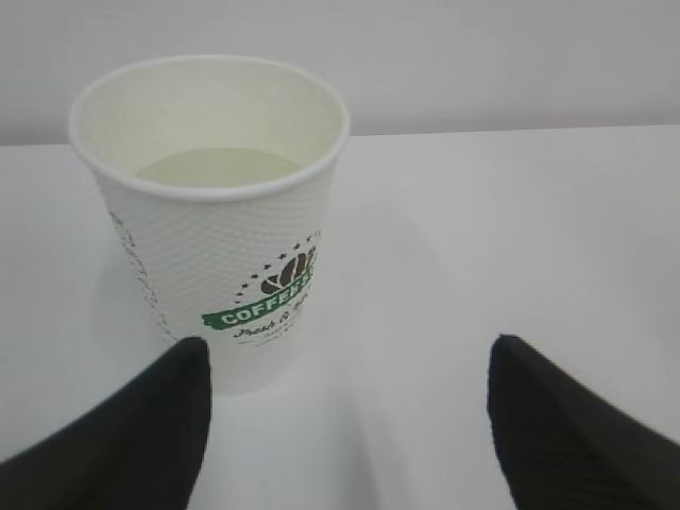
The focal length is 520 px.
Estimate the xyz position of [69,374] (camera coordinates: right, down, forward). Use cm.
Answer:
(-11.3, 5.7, 22.0)

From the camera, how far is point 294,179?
14.2 cm

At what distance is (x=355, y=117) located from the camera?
0.41 meters

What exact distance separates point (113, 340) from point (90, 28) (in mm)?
207

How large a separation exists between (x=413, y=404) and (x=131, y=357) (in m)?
0.12

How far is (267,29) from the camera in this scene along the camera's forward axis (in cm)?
35.0

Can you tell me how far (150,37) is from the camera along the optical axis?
34.0cm

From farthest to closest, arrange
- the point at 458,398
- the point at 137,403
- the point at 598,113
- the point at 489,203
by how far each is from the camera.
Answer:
the point at 598,113 > the point at 489,203 > the point at 458,398 > the point at 137,403

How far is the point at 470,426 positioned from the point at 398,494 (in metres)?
0.04

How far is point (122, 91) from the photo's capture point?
0.586 feet

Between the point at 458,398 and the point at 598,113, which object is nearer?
the point at 458,398

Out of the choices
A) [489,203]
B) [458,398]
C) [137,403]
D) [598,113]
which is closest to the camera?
[137,403]

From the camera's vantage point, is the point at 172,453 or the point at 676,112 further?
the point at 676,112

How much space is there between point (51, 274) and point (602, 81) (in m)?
0.42

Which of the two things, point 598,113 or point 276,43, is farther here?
point 598,113

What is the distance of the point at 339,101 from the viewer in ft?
0.58

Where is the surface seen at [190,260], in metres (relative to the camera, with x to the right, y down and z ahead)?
(-0.044, 0.007, 0.155)

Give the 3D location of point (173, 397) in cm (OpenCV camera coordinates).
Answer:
(-2.9, 2.8, 9.3)

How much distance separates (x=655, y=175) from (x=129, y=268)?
35.7 centimetres

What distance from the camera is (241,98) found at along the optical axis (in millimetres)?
203

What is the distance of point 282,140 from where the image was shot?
0.21 m

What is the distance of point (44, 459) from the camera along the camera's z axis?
7.0 cm

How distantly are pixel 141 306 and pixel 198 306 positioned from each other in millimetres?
92
